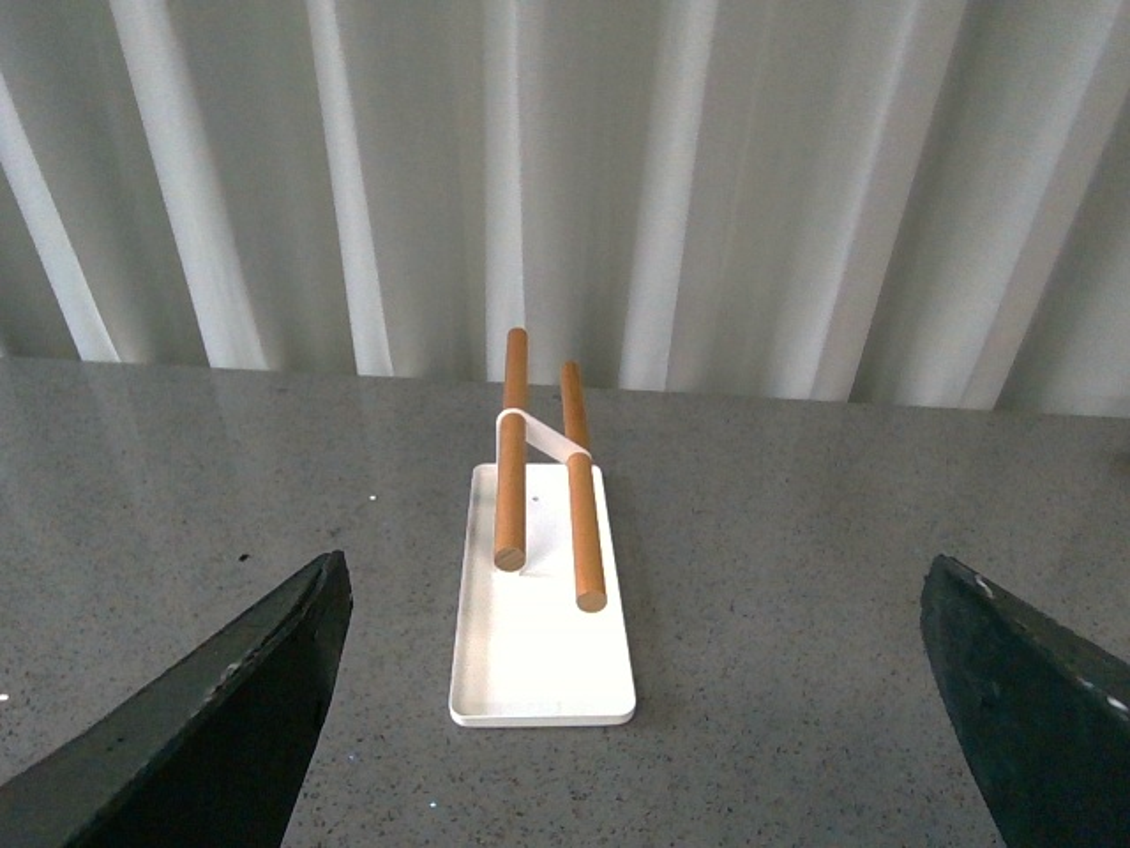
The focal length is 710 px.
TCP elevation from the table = 28 centimeters
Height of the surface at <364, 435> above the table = 0 centimeters
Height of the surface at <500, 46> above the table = 32 centimeters
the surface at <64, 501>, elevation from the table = 0 centimeters
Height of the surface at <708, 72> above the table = 30 centimeters
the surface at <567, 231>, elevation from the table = 16 centimeters
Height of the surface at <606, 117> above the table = 26 centimeters
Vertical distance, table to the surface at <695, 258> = 15 centimeters
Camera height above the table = 35 centimeters
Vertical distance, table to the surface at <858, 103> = 29 centimeters
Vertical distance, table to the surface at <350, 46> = 31 centimeters
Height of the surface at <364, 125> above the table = 25 centimeters
